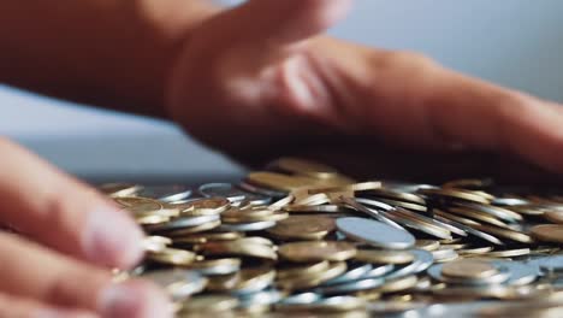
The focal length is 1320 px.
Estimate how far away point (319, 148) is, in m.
0.522
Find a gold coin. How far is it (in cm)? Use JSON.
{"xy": [237, 249], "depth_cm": 35.3}
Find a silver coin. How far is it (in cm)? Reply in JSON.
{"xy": [473, 281], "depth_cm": 34.8}
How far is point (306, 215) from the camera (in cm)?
39.5
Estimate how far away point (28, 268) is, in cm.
31.5
